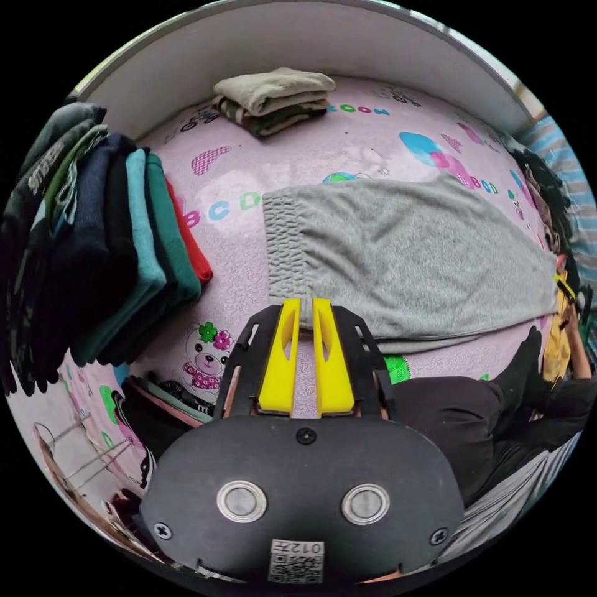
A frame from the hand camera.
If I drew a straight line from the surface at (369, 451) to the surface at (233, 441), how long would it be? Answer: Estimated: 1.7 in.
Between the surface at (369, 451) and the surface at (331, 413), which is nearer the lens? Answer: It looks like the surface at (369, 451) is nearer.
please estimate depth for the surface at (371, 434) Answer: Around 1.8 in.
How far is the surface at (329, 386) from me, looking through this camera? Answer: Roughly 2.7 in from the viewpoint.
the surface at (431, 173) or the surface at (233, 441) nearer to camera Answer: The surface at (233, 441), I think.
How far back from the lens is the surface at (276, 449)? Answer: Approximately 1.7 in.
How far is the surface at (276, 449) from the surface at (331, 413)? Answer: Just about 1.1 in.
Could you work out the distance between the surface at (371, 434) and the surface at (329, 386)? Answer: It comes to 1.1 in.
